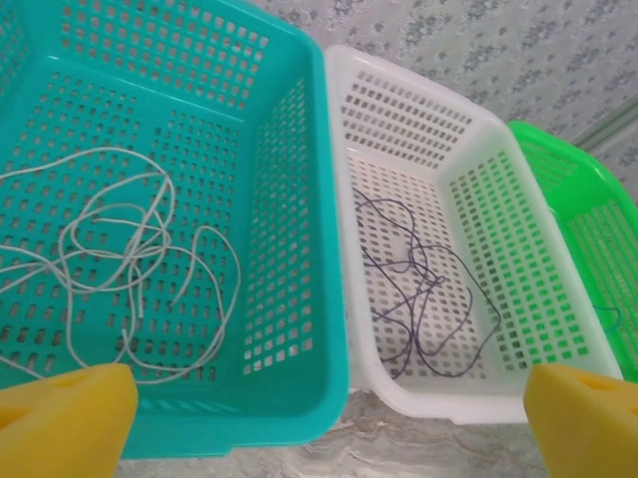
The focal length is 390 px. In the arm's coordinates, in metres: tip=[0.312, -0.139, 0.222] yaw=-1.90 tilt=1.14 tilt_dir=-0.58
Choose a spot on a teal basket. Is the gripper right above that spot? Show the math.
Teal basket: at (209, 89)
Spot straight below the gripper: (219, 446)
Error right in the image ≈ -0.045 m
Error up in the image ≈ 0.322 m
Image right, in the arm's axes = (cos(yaw), sin(yaw)) = (cos(-1.90), sin(-1.90)) = (-0.323, -0.946)
Image up, in the arm's axes = (-sin(yaw), cos(yaw)) = (0.946, -0.323)
Move = error right × image right + error up × image up = -0.045 × (-0.323, -0.946) + 0.322 × (0.946, -0.323) = (0.319, -0.061) m
Target = tip + move = (0.312, -0.139) + (0.319, -0.061) = (0.631, -0.200) m
Distance to move = √(0.319² + (-0.061)²) = 0.325 m
Lined up (within 0.02 m)? 0.325 ≥ 0.02, so no
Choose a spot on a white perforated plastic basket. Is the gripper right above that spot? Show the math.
White perforated plastic basket: at (413, 143)
Spot straight below the gripper: (219, 446)
Error right in the image ≈ 0.198 m
Error up in the image ≈ 0.356 m
Image right, in the arm's axes = (cos(yaw), sin(yaw)) = (cos(-1.90), sin(-1.90)) = (-0.323, -0.946)
Image up, in the arm's axes = (-sin(yaw), cos(yaw)) = (0.946, -0.323)
Move = error right × image right + error up × image up = 0.198 × (-0.323, -0.946) + 0.356 × (0.946, -0.323) = (0.273, -0.302) m
Target = tip + move = (0.312, -0.139) + (0.273, -0.302) = (0.585, -0.441) m
Distance to move = √(0.273² + (-0.302)²) = 0.407 m
Lined up (within 0.02 m)? 0.407 ≥ 0.02, so no
